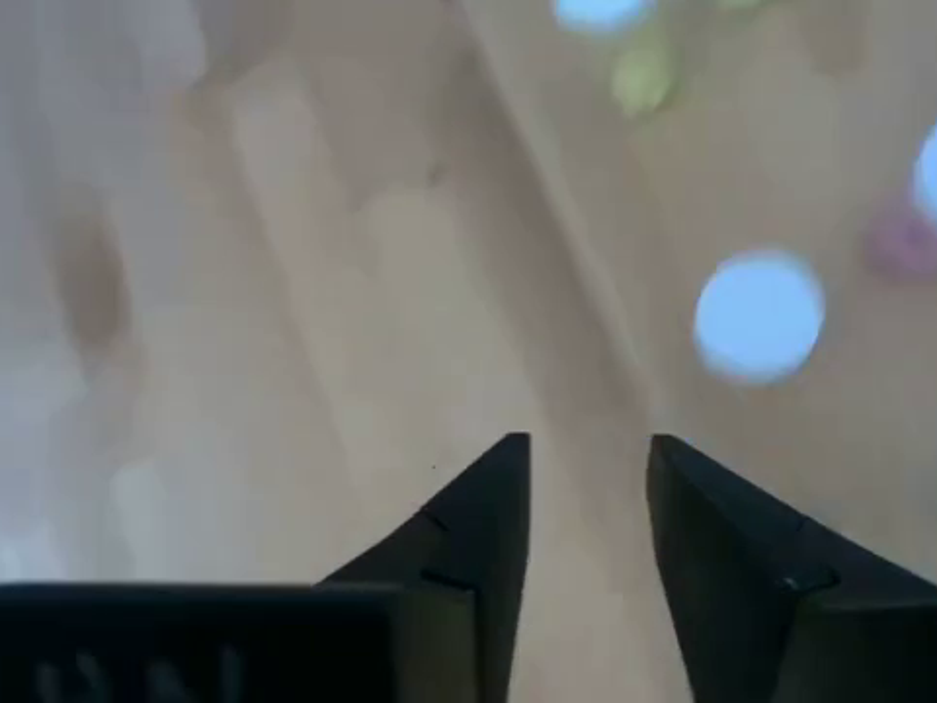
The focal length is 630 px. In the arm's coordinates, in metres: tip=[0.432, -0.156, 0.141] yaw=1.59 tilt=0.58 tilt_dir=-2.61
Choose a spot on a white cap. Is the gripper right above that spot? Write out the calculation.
White cap: at (760, 301)
Going straight down, the gripper lands at: (676, 460)
Gap right in the picture ≈ 0.031 m
Gap up in the picture ≈ 0.034 m
Picture right, in the arm's axes = (cos(yaw), sin(yaw)) = (cos(1.59), sin(1.59)) = (-0.019, 1.000)
Picture up, in the arm's axes = (-sin(yaw), cos(yaw)) = (-1.000, -0.019)
Move = gap right × picture right + gap up × picture up = 0.031 × (-0.019, 1.000) + 0.034 × (-1.000, -0.019) = (-0.035, 0.030) m
Goal = tip + move = (0.432, -0.156) + (-0.035, 0.030) = (0.397, -0.126) m
Distance to move = √((-0.035)² + 0.030²) = 0.046 m
Lined up (within 0.02 m)? 0.046 ≥ 0.02, so no
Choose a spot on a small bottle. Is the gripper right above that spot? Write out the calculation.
Small bottle: at (631, 47)
Going straight down, the gripper lands at: (676, 460)
Gap right in the picture ≈ -0.003 m
Gap up in the picture ≈ 0.138 m
Picture right, in the arm's axes = (cos(yaw), sin(yaw)) = (cos(1.59), sin(1.59)) = (-0.019, 1.000)
Picture up, in the arm's axes = (-sin(yaw), cos(yaw)) = (-1.000, -0.019)
Move = gap right × picture right + gap up × picture up = -0.003 × (-0.019, 1.000) + 0.138 × (-1.000, -0.019) = (-0.138, -0.006) m
Goal = tip + move = (0.432, -0.156) + (-0.138, -0.006) = (0.294, -0.162) m
Distance to move = √((-0.138)² + (-0.006)²) = 0.138 m
Lined up (within 0.02 m)? 0.138 ≥ 0.02, so no
